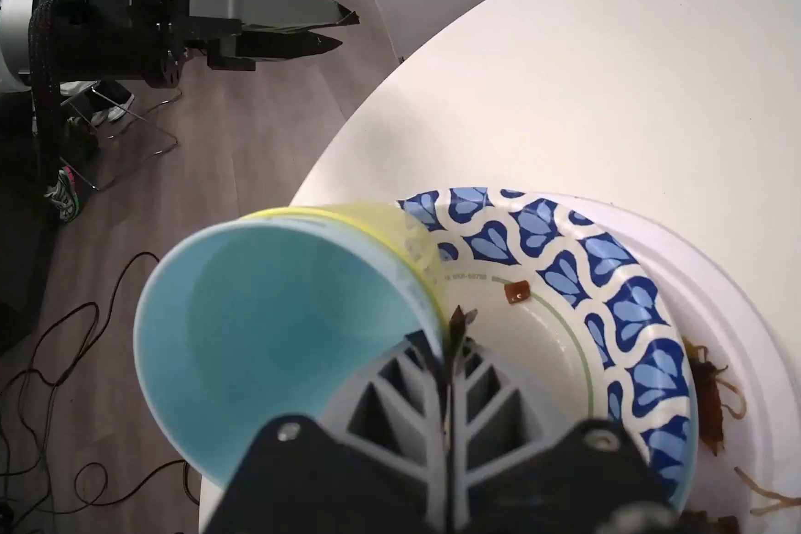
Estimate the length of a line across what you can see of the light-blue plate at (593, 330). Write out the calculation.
Physical size: about 14.8 cm
Opposite edges: (428, 191), (696, 415)
Size in pixels = sqrt((696 - 428)^2 + (415 - 191)^2) = 349 px
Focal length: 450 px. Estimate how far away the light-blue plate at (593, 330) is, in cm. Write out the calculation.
Distance from the camera = focal length * physical size / size in pixels = 450 * 14.8 / 349 = 19.1 cm
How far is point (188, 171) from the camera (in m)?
1.947
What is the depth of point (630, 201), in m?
0.261
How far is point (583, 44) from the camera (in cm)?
36.5
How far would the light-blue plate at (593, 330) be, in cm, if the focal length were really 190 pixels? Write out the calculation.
Distance from the camera = focal length * physical size / size in pixels = 190 * 14.8 / 349 = 8.1 cm
